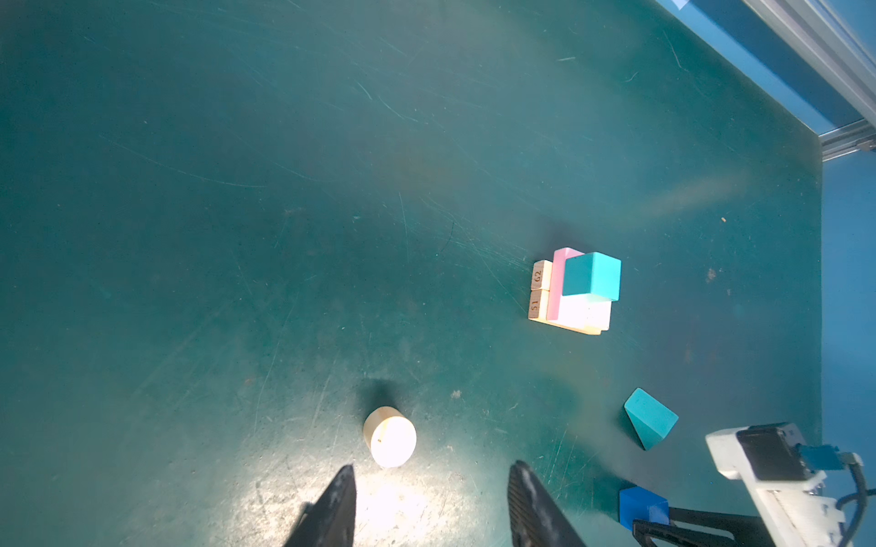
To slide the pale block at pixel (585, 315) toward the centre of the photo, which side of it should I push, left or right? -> right
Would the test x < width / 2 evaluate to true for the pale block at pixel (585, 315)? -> no
